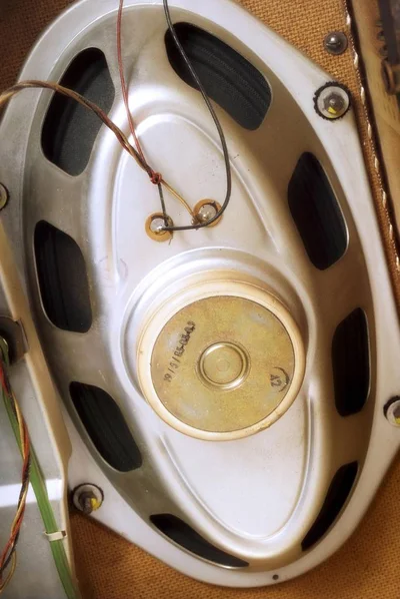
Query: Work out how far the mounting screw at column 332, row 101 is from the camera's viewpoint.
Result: 39.5 cm.
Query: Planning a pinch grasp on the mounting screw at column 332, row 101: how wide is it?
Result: 1.5 cm.
